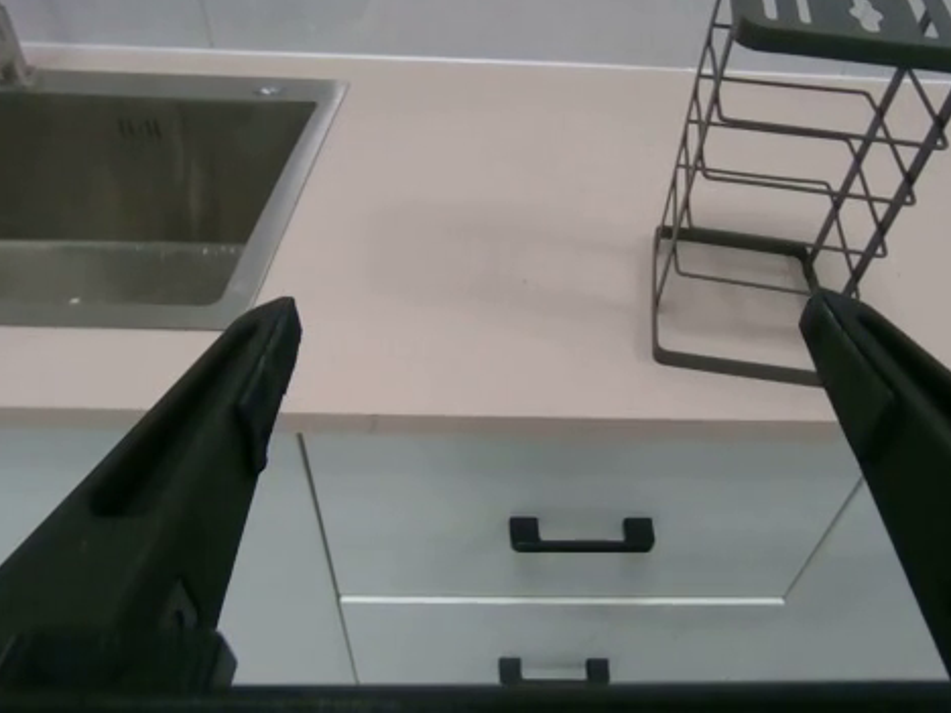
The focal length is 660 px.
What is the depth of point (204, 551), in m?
0.088
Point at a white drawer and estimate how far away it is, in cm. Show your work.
Position in the image: (421, 496)
Edges: (321, 515), (833, 521)
Span in the image = √((833 - 321)² + (521 - 515)²) = 512 px
Actual span ≈ 35.8 cm
Distance from the camera = focal length · actual span / span in the image = 660 · 35.8 / 512 = 46.1 cm
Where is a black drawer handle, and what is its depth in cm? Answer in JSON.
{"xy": [639, 527], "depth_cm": 45.7}
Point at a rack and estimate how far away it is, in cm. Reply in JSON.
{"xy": [909, 25], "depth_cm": 28.9}
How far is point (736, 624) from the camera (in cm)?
57.8
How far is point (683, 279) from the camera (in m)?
0.463
